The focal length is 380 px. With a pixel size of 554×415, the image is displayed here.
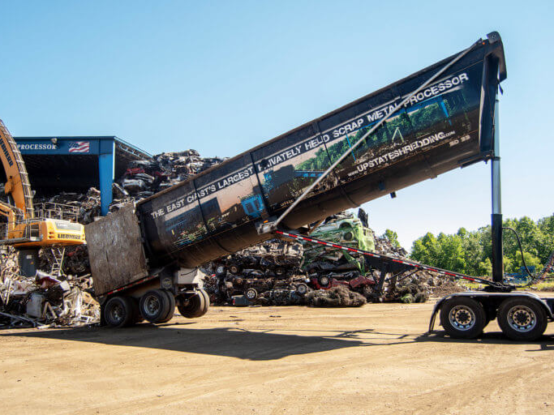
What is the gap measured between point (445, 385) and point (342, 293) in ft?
39.6

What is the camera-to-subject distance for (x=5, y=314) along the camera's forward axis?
41.2ft

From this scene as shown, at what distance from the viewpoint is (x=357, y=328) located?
993cm

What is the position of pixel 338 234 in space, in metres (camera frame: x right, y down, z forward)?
(3.10, 1.37, 19.35)

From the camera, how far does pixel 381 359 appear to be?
239 inches

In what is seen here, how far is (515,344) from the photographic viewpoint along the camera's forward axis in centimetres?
690

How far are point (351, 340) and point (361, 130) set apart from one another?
14.7 feet

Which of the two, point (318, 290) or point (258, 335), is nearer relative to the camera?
point (258, 335)

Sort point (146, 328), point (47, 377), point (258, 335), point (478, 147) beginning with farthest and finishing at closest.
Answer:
point (146, 328) > point (258, 335) > point (478, 147) > point (47, 377)

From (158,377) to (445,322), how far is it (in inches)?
222

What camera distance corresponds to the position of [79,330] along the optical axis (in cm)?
1133

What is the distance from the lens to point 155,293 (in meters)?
11.2

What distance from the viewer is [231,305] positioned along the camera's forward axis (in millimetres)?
19441

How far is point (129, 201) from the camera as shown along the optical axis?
27397mm

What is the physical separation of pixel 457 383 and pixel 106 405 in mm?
4037

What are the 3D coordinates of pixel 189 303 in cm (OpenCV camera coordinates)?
(-293, 321, 1281)

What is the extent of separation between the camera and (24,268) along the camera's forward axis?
17313 millimetres

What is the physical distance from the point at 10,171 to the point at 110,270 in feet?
41.6

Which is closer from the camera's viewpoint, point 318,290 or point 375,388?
point 375,388

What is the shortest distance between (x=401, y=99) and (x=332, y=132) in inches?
61.6

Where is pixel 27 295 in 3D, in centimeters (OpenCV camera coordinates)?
(-839, 296, 1288)

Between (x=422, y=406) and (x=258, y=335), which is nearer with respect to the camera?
(x=422, y=406)

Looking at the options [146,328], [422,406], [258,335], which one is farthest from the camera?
[146,328]
